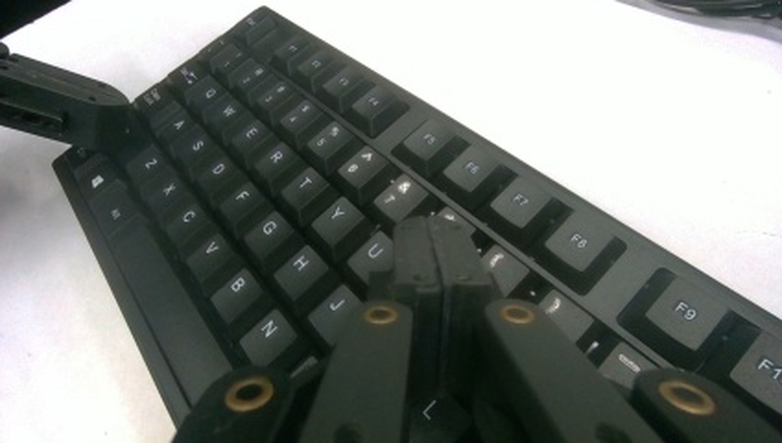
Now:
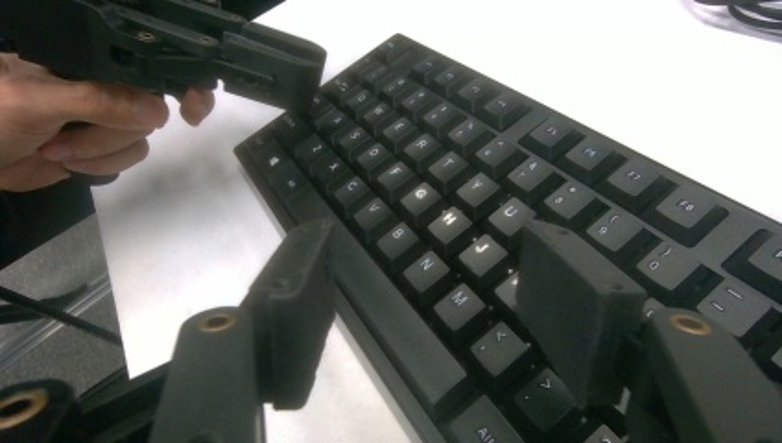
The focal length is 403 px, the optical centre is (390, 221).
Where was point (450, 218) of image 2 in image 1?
[303, 262]
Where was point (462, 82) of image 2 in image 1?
[329, 72]
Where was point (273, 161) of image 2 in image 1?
[97, 182]
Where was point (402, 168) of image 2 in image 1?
[251, 192]
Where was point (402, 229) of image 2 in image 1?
[244, 279]
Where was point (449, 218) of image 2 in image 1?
[300, 262]
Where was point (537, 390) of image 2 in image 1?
out of view
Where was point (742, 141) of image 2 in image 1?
[644, 141]
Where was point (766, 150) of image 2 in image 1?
[668, 152]
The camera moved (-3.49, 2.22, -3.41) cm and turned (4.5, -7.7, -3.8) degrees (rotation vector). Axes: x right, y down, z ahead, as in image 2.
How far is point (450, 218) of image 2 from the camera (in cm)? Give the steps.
In image 1: (303, 262)
Lens distortion: small
Corrected for the turn = (303, 262) rotated by (-4.5, 7.7, 3.8) degrees = (354, 289)
Parallax in x = 354 − 450 = -96 px
Pixels from centre = 354 − 390 = -36 px
Depth = (focal length × move right − pixels from centre × move ahead) / parallax = (403 × (-3.49) − (-36) × (-3.41)) / (-96) = (-1406.47 − 122.76) / (-96) = -1529.23 / (-96) = 15.9 cm
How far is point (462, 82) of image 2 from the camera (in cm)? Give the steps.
In image 1: (329, 72)
Lens distortion: small
Corrected for the turn = (329, 72) rotated by (-4.5, 7.7, 3.8) degrees = (393, 106)
Parallax in x = 393 − 462 = -69 px
Pixels from centre = 393 − 390 = 3 px
Depth = (focal length × move right − pixels from centre × move ahead) / parallax = (403 × (-3.49) − 3 × (-3.41)) / (-69) = (-1406.47 − (-10.23)) / (-69) = -1396.24 / (-69) = 20.2 cm
